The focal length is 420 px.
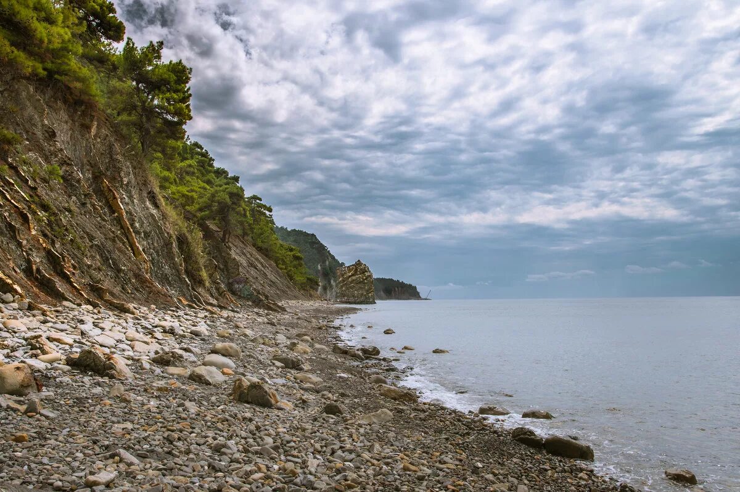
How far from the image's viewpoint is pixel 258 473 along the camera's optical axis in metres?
5.57

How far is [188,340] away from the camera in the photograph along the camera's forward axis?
47.4 feet

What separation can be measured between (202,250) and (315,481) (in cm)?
2995

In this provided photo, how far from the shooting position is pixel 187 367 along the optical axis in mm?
10609

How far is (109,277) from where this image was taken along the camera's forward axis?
17375 mm

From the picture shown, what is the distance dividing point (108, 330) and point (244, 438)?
6.88 meters

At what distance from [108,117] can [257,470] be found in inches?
988

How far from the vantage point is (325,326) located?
3925 cm

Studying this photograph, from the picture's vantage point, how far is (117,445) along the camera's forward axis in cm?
530

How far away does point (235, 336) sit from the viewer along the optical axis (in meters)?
18.3

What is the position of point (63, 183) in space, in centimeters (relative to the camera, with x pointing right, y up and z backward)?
(-1294, 265, -1773)

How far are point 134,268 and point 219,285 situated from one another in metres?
12.3

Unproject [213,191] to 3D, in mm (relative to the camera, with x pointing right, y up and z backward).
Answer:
(-17196, 5980, -45969)

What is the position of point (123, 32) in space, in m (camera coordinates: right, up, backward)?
(-17.52, 15.16, -29.77)

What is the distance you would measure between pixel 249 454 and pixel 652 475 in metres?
8.18

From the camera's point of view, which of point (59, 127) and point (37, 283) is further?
point (59, 127)

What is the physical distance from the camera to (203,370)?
387 inches

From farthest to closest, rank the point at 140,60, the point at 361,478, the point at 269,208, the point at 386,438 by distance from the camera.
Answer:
1. the point at 269,208
2. the point at 140,60
3. the point at 386,438
4. the point at 361,478

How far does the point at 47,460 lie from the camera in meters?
4.59

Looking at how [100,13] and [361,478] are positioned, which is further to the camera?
[100,13]

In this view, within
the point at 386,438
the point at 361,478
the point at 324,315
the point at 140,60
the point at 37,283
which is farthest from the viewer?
the point at 324,315

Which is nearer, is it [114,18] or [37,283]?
[37,283]

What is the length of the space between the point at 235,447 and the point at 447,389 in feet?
37.9
